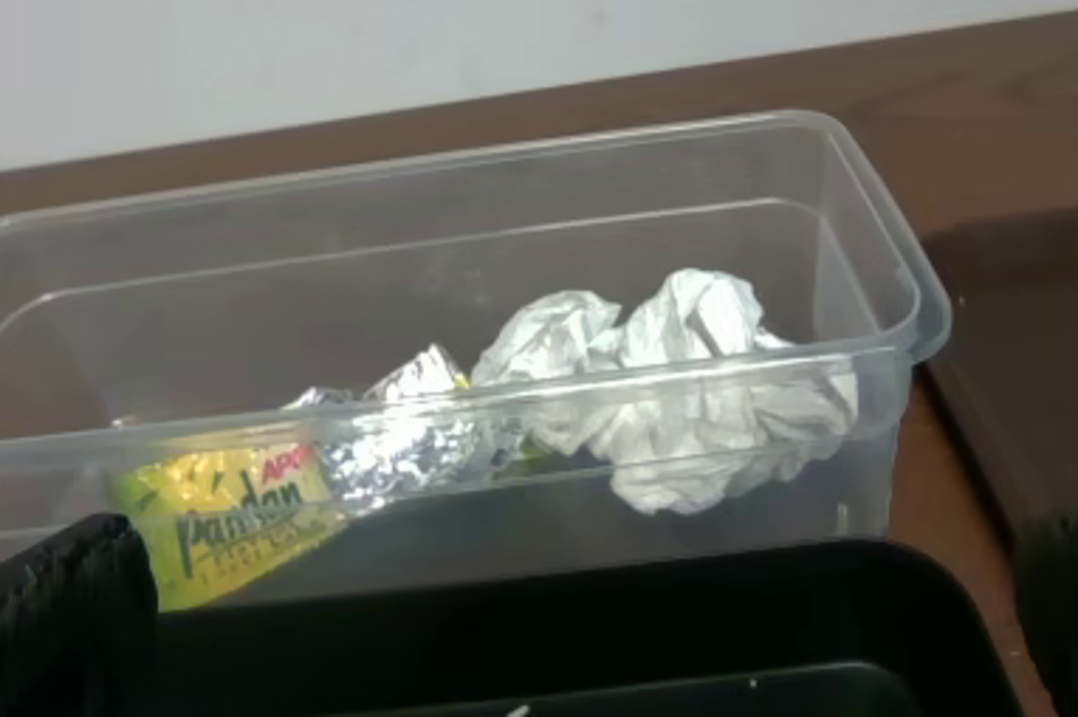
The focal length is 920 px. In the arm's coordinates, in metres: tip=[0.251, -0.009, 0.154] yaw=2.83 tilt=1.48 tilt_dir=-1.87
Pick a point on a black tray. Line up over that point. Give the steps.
Black tray: pixel (816, 642)
Where the gripper would land: below the image
Gap right in the image: about 0.048 m
Gap up in the image: about 0.091 m
Image right, in the arm's axes = (cos(yaw), sin(yaw)) = (cos(2.83), sin(2.83)) = (-0.952, 0.307)
Image up, in the arm's axes = (-sin(yaw), cos(yaw)) = (-0.307, -0.952)
Move = gap right * image right + gap up * image up = 0.048 * (-0.952, 0.307) + 0.091 * (-0.307, -0.952) = (-0.074, -0.072) m
New position = tip + move = (0.251, -0.009) + (-0.074, -0.072) = (0.177, -0.081) m
Distance to move = sqrt((-0.074)^2 + (-0.072)^2) = 0.103 m
Lined up already (within 0.02 m)? 0.103 >= 0.02, so no
